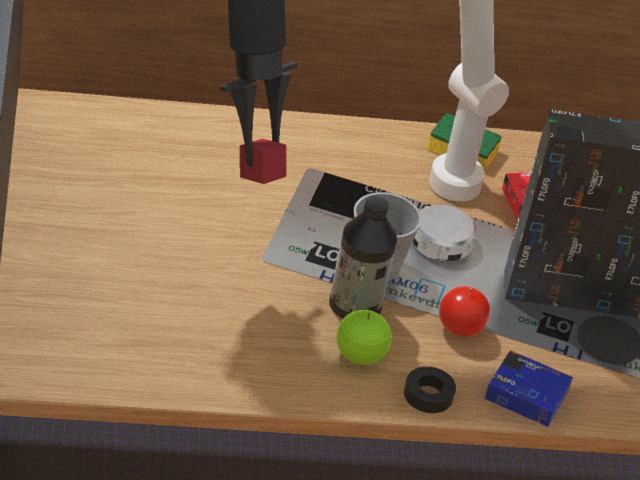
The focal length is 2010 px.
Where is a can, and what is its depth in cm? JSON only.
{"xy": [445, 233], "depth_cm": 270.0}
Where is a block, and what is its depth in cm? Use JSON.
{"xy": [264, 161], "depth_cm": 249.1}
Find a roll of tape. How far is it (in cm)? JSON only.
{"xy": [432, 380], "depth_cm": 252.2}
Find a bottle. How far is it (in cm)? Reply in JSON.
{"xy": [364, 260], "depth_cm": 252.5}
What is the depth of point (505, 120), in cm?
317.3
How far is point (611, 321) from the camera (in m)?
2.66
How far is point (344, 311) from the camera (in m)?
2.59
